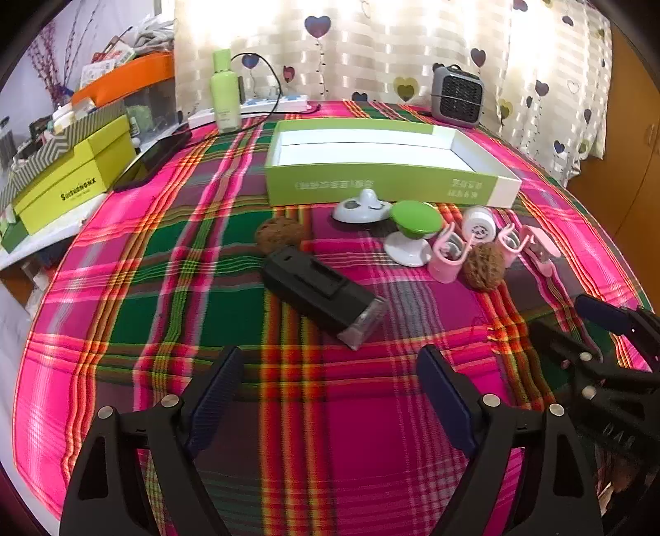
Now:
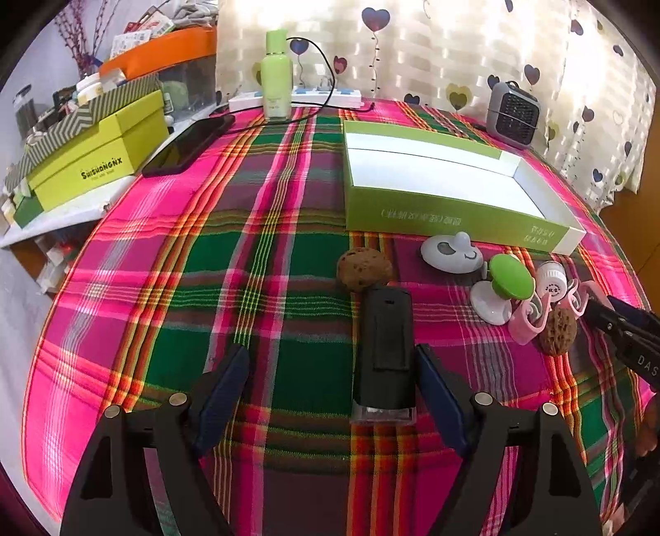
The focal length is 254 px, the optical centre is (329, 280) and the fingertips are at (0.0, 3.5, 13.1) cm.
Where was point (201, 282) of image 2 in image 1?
[155, 261]
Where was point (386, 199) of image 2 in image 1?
[297, 172]
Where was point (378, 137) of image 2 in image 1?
[312, 131]
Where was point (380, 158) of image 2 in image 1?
[314, 148]
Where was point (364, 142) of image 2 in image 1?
[298, 137]
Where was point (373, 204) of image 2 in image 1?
[287, 179]
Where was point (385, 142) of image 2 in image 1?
[318, 134]
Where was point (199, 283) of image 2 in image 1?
[153, 262]
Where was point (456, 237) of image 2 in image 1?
[361, 194]
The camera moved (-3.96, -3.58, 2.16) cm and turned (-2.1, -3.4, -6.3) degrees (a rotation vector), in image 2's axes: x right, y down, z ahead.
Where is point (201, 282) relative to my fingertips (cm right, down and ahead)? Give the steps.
Same point in image 1: (155, 261)
Lens distortion: too large to triangulate
Depth ≈ 14.5 cm
Right of the camera ≈ -8.0 cm
Down from the camera ≈ 0.1 cm
From the fingertips = (right, down, depth) - fingertips = (-8.0, 0.1, 14.5) - (0.0, 3.5, 13.1) = (-8.0, -3.4, 1.4) cm
Is that point where the fingertips would close? no
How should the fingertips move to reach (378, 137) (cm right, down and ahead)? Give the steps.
Same point in image 1: (312, 131)
Lens distortion: too large to triangulate
Depth ≈ 24.5 cm
Right of the camera ≈ 5.4 cm
Down from the camera ≈ -15.8 cm
From the fingertips = (right, down, depth) - fingertips = (5.4, -15.8, 24.5) - (0.0, 3.5, 13.1) = (5.4, -19.3, 11.4) cm
Is that point where the fingertips would close? no
